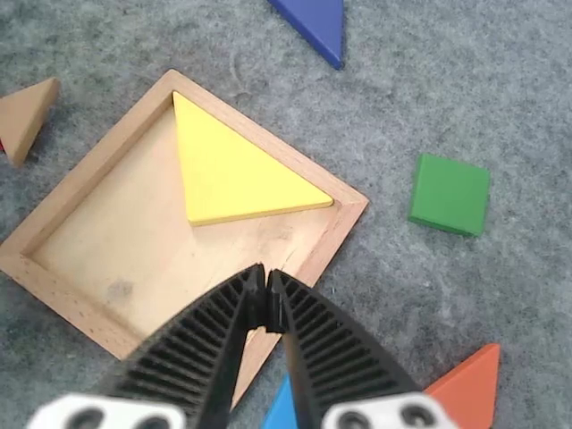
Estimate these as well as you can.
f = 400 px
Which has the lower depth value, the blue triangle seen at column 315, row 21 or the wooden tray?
wooden tray
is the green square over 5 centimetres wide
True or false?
False
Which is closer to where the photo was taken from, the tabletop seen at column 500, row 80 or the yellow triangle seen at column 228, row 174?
yellow triangle
